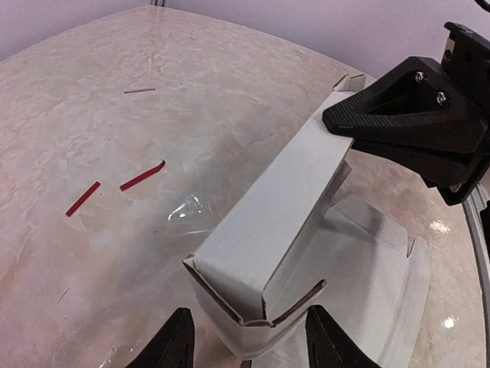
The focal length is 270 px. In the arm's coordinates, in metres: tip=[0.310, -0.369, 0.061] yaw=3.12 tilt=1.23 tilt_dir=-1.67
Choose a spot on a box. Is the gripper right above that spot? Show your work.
Box: pixel (242, 268)
Where the gripper would land: (249, 318)
Offset right in the image ≈ -0.009 m
Offset up in the image ≈ 0.005 m
Image right, in the arm's axes = (cos(yaw), sin(yaw)) = (cos(3.12), sin(3.12)) = (-1.000, 0.022)
Image up, in the arm's axes = (-sin(yaw), cos(yaw)) = (-0.022, -1.000)
Move = offset right * image right + offset up * image up = -0.009 * (-1.000, 0.022) + 0.005 * (-0.022, -1.000) = (0.009, -0.005) m
Target = tip + move = (0.310, -0.369) + (0.009, -0.005) = (0.319, -0.374) m
Length of the move = sqrt(0.009^2 + (-0.005)^2) = 0.010 m
Lined up (within 0.02 m)? 0.010 < 0.02, so yes
